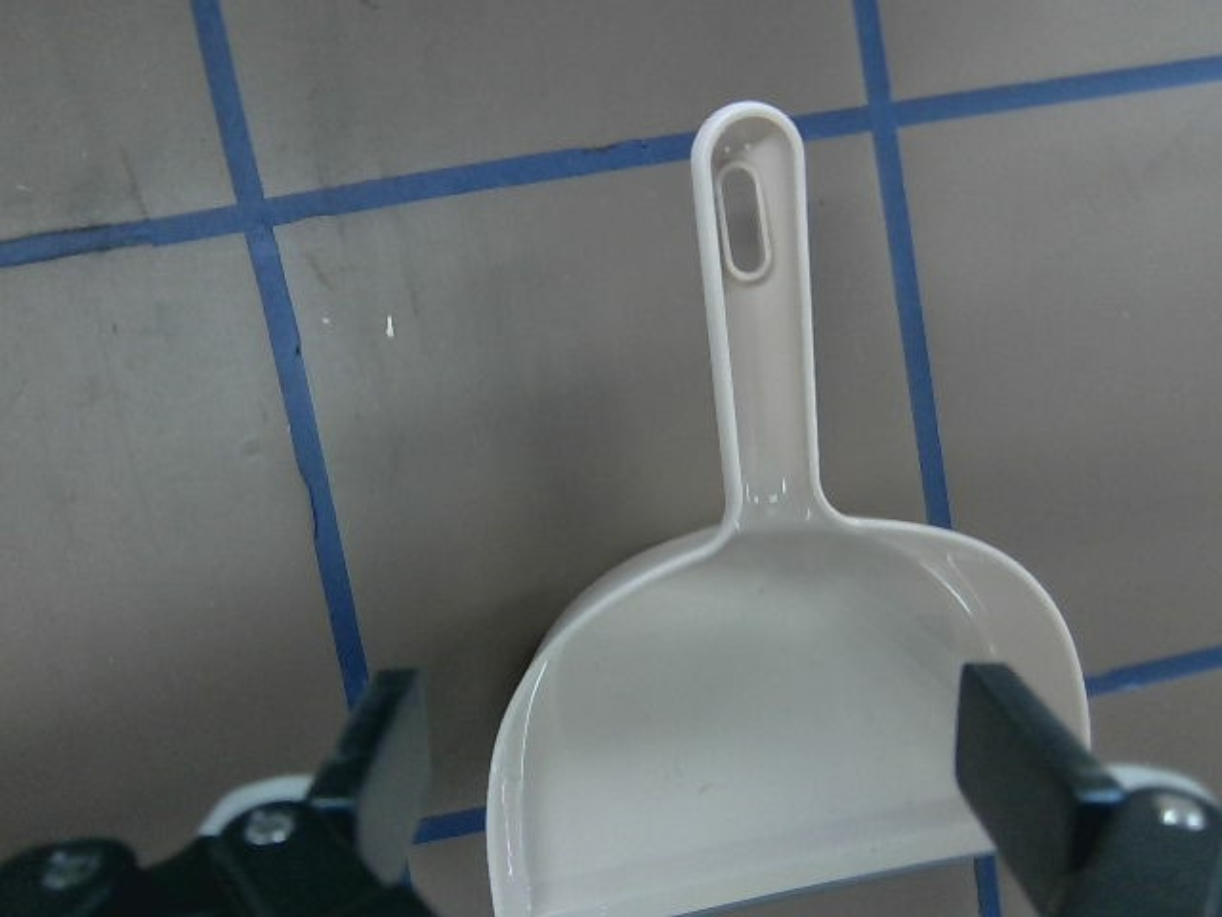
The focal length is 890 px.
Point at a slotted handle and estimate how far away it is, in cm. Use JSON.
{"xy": [770, 377], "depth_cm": 29.1}
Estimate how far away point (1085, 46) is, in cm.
35.0
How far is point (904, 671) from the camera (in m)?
0.361
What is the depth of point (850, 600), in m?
0.358
